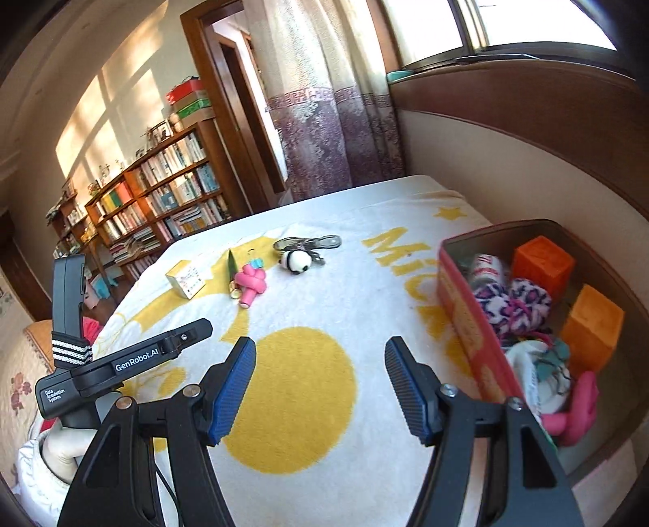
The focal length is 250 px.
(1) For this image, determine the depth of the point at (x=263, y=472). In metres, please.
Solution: Roughly 0.146 metres from the viewpoint.
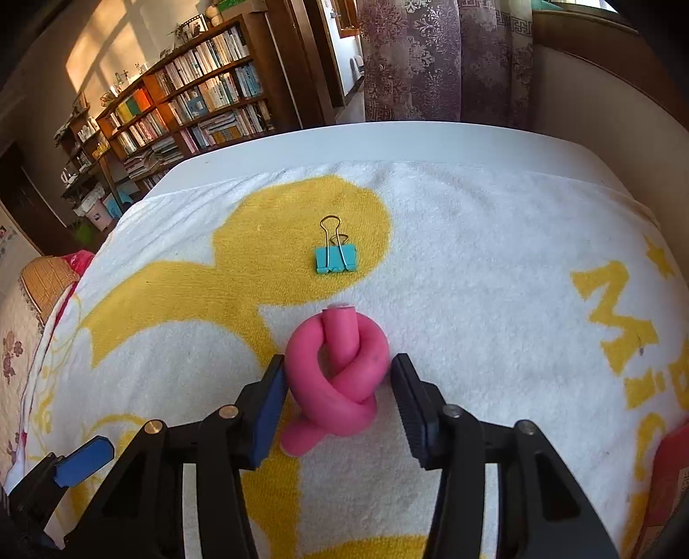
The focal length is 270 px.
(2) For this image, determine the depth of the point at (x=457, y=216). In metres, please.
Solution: Roughly 0.174 metres from the viewpoint.
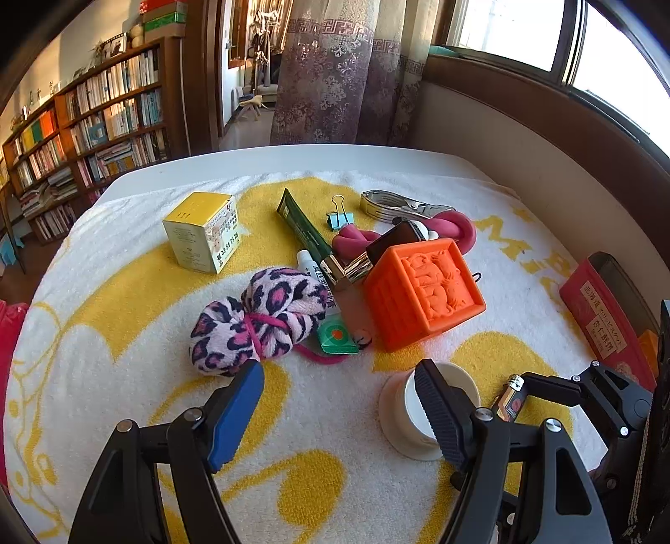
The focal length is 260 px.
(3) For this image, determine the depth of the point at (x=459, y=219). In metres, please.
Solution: Roughly 0.217 metres from the viewpoint.
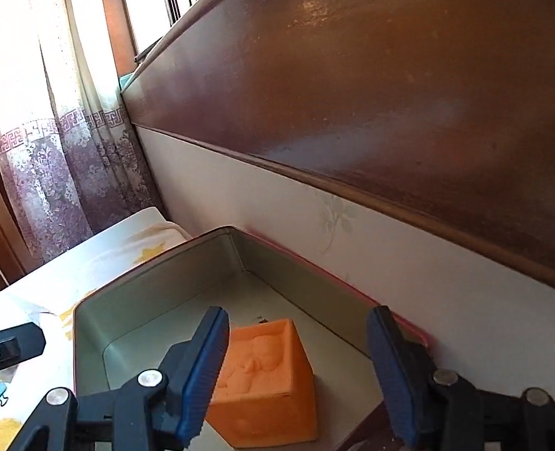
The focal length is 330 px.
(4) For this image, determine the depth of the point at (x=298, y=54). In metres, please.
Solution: Roughly 0.119 metres from the viewpoint.
